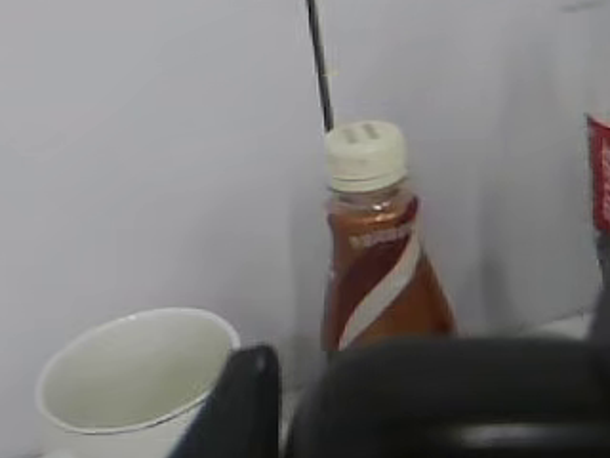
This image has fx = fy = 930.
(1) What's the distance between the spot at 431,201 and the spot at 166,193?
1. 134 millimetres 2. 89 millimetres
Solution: 1. 134 millimetres
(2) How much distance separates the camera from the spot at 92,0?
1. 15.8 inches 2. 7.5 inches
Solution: 1. 15.8 inches
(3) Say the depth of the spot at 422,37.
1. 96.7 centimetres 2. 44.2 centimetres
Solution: 2. 44.2 centimetres
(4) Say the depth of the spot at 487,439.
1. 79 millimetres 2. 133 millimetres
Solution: 1. 79 millimetres
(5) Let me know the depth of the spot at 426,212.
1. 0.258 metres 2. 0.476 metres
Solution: 2. 0.476 metres
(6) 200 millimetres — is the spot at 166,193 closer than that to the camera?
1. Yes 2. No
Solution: 2. No
